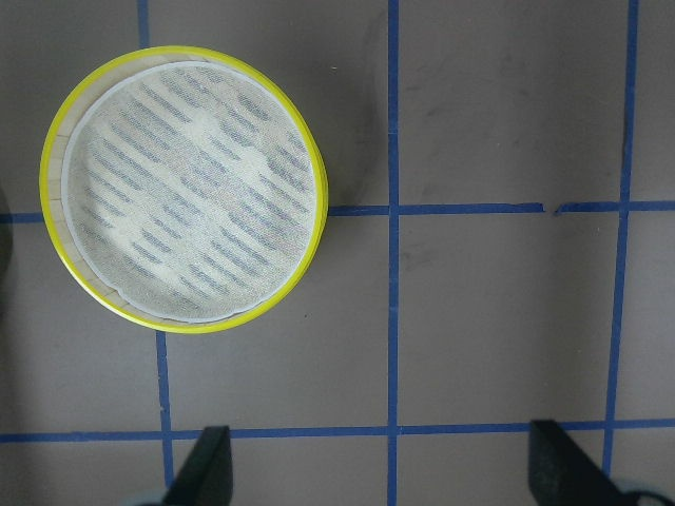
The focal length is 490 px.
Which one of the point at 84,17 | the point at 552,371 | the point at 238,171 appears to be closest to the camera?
the point at 238,171

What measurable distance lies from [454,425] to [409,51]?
0.393m

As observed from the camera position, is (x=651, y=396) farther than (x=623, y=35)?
Yes

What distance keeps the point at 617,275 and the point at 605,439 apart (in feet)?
0.601

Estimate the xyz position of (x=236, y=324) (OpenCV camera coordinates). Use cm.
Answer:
(-8.6, 6.0, 39.2)

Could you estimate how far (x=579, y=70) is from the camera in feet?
1.575

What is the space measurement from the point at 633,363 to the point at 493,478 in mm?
197

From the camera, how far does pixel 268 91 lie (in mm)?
367

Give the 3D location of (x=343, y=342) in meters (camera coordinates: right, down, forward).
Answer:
(-0.001, 0.098, 0.515)

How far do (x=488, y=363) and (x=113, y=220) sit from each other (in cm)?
39.4

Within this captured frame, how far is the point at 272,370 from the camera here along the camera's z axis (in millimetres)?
518

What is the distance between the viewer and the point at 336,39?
0.473 m

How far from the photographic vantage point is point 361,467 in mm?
535

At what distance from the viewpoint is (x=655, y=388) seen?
0.527 metres

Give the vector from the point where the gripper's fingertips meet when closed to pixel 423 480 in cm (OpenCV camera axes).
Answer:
(7.7, 19.5, 37.8)

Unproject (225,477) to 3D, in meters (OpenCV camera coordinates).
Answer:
(-0.034, 0.064, 0.138)

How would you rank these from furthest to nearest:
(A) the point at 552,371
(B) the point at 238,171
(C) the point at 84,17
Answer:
1. (A) the point at 552,371
2. (C) the point at 84,17
3. (B) the point at 238,171

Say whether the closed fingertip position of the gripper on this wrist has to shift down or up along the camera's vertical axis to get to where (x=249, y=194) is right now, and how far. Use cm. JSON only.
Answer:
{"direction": "up", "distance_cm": 10.6}

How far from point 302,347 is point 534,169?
0.301 metres

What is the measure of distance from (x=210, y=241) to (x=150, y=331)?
163 millimetres

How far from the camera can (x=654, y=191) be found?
49.8cm

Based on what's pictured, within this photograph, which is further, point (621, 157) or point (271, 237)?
point (621, 157)

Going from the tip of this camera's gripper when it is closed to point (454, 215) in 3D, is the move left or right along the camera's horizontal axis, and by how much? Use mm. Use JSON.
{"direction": "right", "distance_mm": 102}

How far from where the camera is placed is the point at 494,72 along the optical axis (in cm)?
47.9

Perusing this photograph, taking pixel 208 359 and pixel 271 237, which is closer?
pixel 271 237

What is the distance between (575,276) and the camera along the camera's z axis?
1.669ft

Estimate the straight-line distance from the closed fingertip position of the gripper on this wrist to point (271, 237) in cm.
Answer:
27.0
